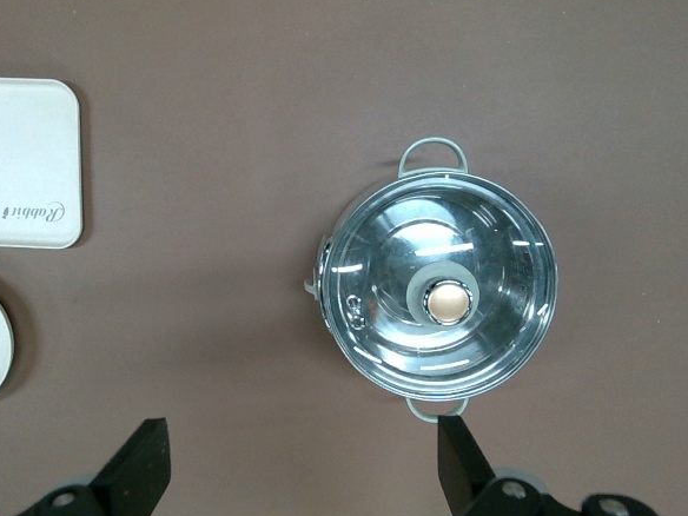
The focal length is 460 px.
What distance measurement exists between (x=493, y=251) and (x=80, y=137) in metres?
0.546

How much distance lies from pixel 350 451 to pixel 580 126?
0.526 meters

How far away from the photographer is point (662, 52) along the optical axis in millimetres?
558

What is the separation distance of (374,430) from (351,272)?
253 millimetres

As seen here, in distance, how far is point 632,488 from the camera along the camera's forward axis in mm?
634

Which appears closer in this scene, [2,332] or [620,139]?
[620,139]

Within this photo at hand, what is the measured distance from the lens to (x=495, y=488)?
107mm

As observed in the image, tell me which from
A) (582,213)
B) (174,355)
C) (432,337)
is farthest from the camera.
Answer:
(174,355)

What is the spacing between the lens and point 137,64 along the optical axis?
576 mm

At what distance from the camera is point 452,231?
56.6 centimetres

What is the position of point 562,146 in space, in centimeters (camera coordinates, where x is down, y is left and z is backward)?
(-14.0, -27.5, -57.6)

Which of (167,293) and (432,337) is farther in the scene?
(167,293)

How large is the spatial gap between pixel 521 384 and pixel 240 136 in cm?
49.8

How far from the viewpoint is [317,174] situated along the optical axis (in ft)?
1.933

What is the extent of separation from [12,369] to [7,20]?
1.544 ft

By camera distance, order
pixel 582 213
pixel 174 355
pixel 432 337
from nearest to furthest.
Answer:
1. pixel 432 337
2. pixel 582 213
3. pixel 174 355

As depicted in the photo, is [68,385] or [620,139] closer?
[620,139]

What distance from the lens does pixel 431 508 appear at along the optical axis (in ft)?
2.122

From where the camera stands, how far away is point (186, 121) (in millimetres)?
584

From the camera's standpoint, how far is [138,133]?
1.928 ft

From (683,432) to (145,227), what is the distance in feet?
2.551

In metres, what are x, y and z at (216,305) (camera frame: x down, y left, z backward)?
(0.065, 0.174, -0.616)

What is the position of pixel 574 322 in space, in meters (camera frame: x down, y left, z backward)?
(0.085, -0.304, -0.606)
